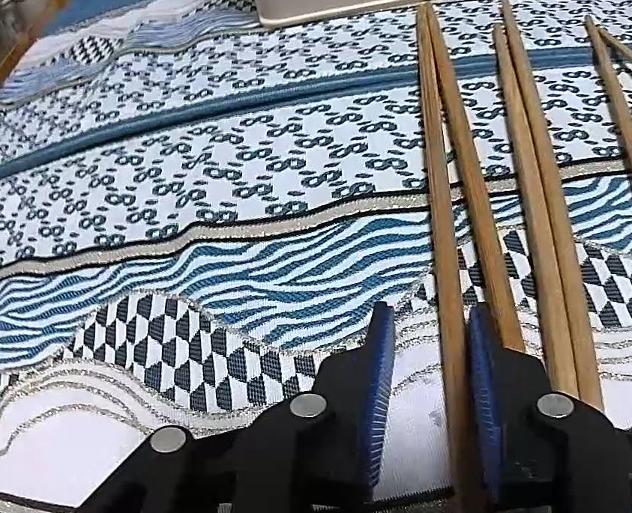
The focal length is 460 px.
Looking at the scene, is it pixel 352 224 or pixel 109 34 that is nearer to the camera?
pixel 352 224

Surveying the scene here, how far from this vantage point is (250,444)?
7.5cm

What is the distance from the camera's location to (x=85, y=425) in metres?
0.13

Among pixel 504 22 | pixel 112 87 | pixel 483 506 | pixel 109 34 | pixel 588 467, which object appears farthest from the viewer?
pixel 109 34

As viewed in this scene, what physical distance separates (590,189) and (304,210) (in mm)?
102

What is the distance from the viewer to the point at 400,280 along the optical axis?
13.9 cm

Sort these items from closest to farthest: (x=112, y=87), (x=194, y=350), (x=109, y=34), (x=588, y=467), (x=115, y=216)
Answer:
(x=588, y=467) < (x=194, y=350) < (x=115, y=216) < (x=112, y=87) < (x=109, y=34)

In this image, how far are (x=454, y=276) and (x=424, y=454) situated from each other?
53 millimetres

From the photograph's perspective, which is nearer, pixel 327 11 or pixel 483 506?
pixel 483 506

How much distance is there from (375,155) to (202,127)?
0.273 feet

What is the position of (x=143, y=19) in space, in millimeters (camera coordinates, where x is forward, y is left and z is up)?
(281, 131, 157)

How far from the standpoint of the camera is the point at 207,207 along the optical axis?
0.556ft

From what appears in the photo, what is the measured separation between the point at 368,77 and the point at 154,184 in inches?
4.10

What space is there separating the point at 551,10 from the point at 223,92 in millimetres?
185

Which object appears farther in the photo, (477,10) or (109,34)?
(109,34)

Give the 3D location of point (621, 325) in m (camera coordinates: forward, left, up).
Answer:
(0.114, -0.088, -0.023)

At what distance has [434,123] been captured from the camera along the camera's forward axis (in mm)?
166

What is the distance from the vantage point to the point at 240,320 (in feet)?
0.47

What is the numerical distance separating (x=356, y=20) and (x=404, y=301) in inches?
6.64

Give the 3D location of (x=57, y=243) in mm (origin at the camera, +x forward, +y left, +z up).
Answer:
(178, 113, 2)

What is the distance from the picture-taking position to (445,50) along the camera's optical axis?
192 mm

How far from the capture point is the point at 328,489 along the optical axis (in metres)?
0.07

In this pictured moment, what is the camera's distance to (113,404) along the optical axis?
0.13 meters
